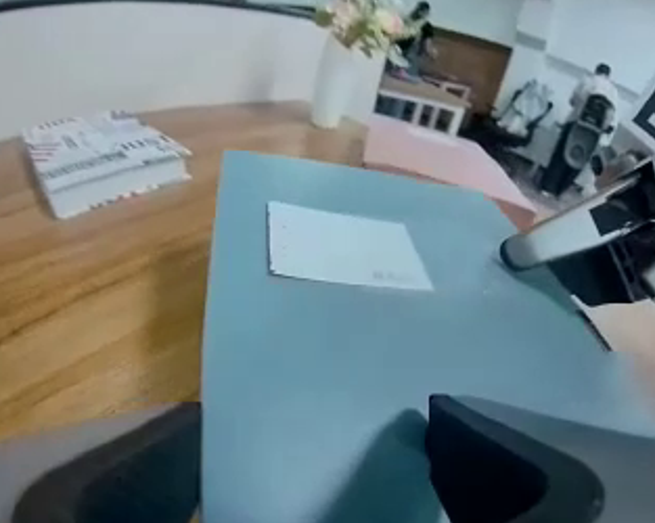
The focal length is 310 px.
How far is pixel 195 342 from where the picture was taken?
203 millimetres

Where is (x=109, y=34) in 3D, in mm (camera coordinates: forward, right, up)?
(419, -396, 414)

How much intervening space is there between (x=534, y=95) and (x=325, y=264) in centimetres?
444.4

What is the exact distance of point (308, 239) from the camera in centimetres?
12.9

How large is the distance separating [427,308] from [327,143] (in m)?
0.523

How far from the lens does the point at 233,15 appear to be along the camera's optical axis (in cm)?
57.6

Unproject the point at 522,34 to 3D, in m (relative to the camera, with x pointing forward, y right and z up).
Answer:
(3.022, 2.455, 2.786)

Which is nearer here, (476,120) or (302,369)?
(302,369)

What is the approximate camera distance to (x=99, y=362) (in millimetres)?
171

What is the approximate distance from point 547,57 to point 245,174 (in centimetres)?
466.9

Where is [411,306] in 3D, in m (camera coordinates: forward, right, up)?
(0.119, 0.032, -0.017)

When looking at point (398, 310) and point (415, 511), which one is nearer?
point (415, 511)

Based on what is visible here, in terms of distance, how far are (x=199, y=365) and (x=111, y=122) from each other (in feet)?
1.381

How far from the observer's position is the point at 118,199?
1.002ft

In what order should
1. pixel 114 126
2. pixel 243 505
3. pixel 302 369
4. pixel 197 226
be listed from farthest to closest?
pixel 114 126 → pixel 197 226 → pixel 302 369 → pixel 243 505

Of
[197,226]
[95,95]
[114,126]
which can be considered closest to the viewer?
[197,226]

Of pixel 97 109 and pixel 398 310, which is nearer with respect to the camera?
pixel 398 310

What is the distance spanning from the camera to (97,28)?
0.395 m

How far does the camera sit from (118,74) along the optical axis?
476 millimetres

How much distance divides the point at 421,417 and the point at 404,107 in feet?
15.085

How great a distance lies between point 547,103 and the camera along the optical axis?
3139 mm

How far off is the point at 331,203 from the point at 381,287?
0.160ft

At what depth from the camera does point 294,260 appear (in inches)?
4.77
